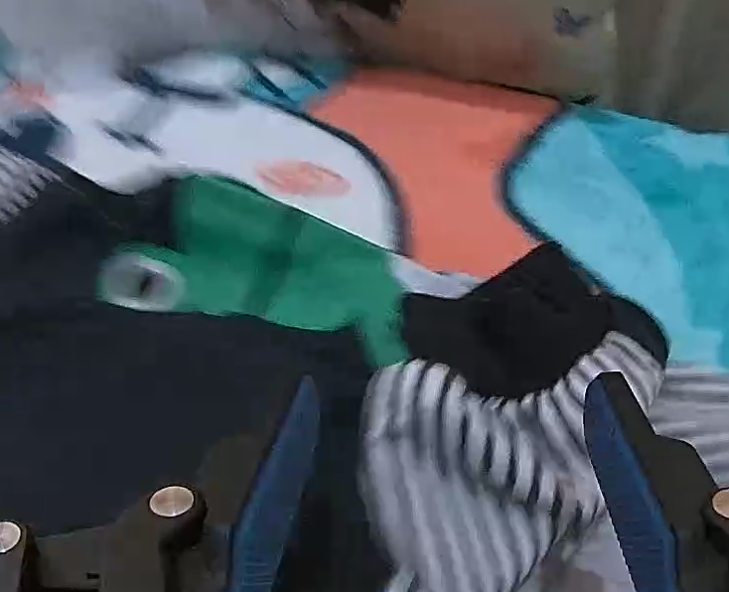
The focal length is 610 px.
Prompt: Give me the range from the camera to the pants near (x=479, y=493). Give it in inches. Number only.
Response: 5.8

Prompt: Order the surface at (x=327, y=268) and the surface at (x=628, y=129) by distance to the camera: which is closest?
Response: surface at (x=327, y=268)

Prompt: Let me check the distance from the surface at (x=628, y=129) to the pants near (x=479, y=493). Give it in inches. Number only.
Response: 10.2

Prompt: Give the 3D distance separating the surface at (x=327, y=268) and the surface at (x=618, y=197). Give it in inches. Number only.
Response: 6.0

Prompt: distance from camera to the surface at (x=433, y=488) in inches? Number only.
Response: 5.8

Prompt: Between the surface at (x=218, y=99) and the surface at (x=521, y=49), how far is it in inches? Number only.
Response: 7.5

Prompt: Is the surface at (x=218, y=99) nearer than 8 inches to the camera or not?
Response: No.

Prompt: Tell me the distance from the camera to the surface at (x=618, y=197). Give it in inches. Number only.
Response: 11.0

